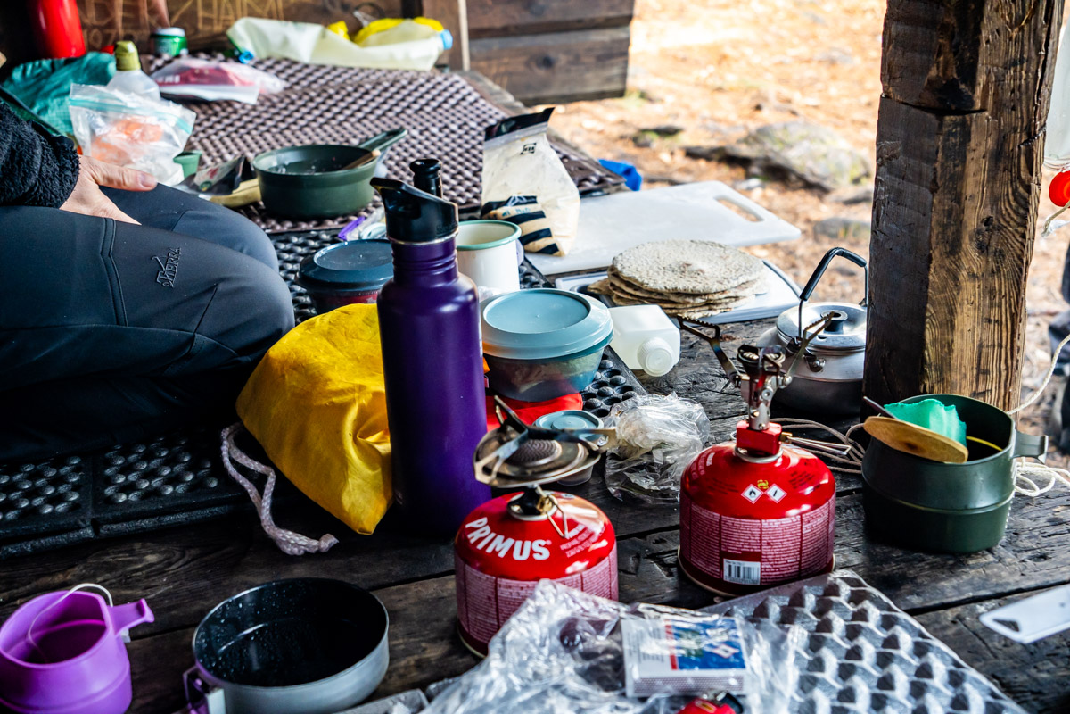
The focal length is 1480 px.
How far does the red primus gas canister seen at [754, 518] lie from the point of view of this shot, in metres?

1.018 m

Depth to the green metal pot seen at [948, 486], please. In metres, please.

1.067 m

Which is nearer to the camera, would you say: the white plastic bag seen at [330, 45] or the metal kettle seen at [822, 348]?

the metal kettle

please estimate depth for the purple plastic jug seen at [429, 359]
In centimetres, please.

105.7 cm

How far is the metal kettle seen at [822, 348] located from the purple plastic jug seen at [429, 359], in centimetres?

39.2 cm

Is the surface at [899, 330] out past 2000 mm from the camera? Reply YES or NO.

NO

